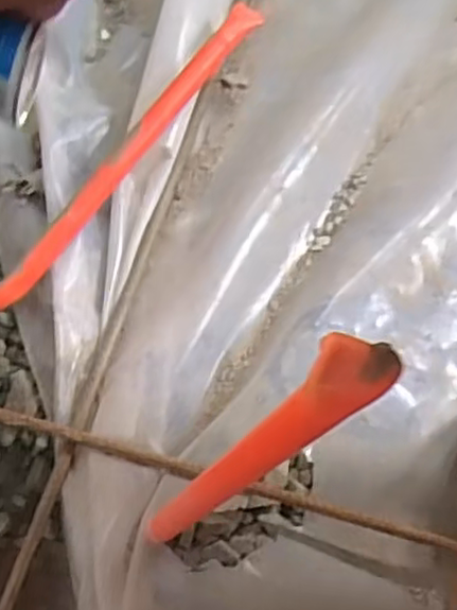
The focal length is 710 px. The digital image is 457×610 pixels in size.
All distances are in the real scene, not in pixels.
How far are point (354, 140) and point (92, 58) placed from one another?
25.7 centimetres

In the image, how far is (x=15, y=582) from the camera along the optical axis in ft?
1.600

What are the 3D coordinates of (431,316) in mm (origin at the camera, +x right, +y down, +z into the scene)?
(167, 15, 611)

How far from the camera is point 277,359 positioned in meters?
0.577

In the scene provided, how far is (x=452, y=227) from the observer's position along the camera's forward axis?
2.150ft

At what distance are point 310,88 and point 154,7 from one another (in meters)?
0.169

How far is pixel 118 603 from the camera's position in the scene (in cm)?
45.0

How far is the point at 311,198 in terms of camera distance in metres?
0.659

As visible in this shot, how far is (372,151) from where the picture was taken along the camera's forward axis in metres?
0.695

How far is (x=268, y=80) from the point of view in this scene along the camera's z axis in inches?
28.81

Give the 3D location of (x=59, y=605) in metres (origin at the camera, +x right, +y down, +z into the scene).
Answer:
(-0.138, 0.245, 0.539)

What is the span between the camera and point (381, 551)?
21.37 inches

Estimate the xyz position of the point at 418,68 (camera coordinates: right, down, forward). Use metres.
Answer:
(0.178, -0.217, 0.744)

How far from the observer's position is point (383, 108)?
0.717m
